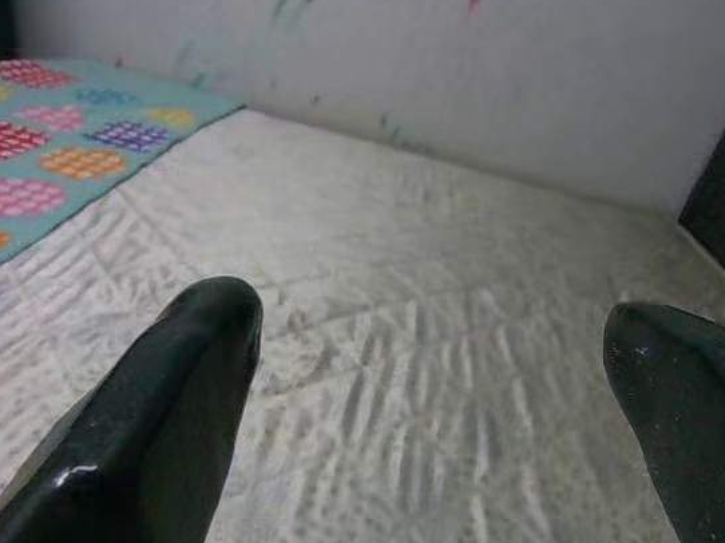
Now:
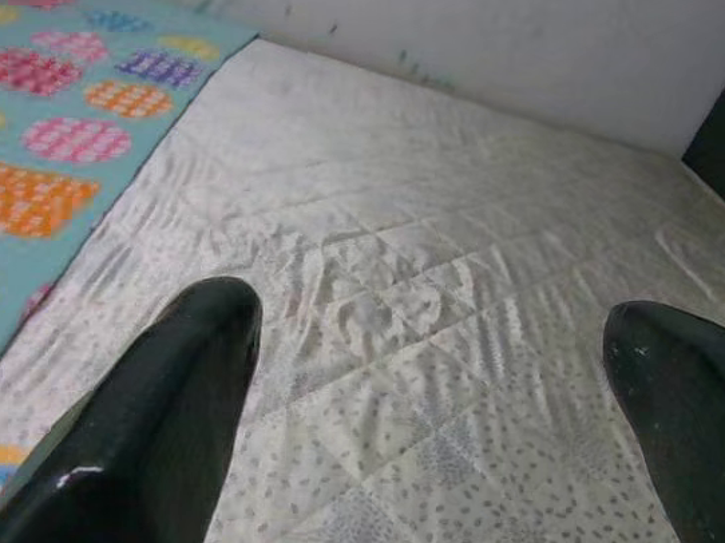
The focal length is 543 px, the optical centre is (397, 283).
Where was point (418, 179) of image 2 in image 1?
[354, 236]
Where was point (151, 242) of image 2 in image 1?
[36, 289]
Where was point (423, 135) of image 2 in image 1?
[381, 195]
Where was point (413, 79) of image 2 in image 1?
[394, 143]
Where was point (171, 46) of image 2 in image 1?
[149, 116]
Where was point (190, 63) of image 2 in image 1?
[159, 131]
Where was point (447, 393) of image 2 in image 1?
[287, 449]
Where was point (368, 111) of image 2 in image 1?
[330, 173]
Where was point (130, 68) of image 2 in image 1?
[96, 136]
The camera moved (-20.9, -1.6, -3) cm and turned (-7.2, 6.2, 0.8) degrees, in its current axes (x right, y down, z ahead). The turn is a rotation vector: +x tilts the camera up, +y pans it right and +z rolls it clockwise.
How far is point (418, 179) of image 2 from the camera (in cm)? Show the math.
Match in image 1: (354, 236)
Lens distortion: small
Without the rotation = (354, 236) rotated by (7.2, -6.2, -0.8) degrees = (291, 166)
Shift in x = 291 - 418 = -127 px
Pixels from centre = 291 - 397 = -106 px
Depth = (focal length × move right - pixels from centre × move ahead) / shift = (543 × (-20.9) - (-106) × (-3)) / (-127) = (-11348.7 - 318) / (-127) = -11666.7 / (-127) = 91.9 cm
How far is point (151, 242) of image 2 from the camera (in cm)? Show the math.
Match in image 1: (36, 289)
Lens distortion: small
Without the rotation = (36, 289) rotated by (7.2, -6.2, -0.8) degrees = (-59, 224)
Shift in x = -59 - 151 = -210 px
Pixels from centre = -59 - 397 = -456 px
Depth = (focal length × move right - pixels from centre × move ahead) / shift = (543 × (-20.9) - (-456) × (-3)) / (-210) = (-11348.7 - 1368) / (-210) = -12716.7 / (-210) = 60.6 cm
